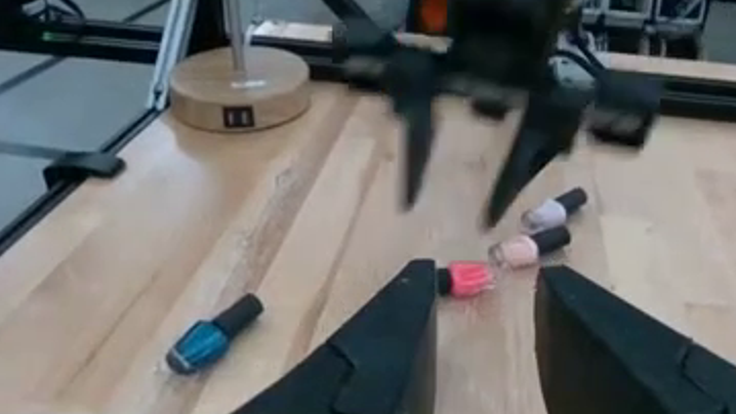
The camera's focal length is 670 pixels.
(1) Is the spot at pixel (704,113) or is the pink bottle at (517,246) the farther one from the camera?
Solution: The spot at pixel (704,113)
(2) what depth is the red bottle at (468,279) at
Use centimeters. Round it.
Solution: Approx. 44 cm
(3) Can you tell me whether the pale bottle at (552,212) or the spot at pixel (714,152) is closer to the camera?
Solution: The pale bottle at (552,212)
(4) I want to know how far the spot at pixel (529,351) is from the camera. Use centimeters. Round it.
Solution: Approx. 40 cm
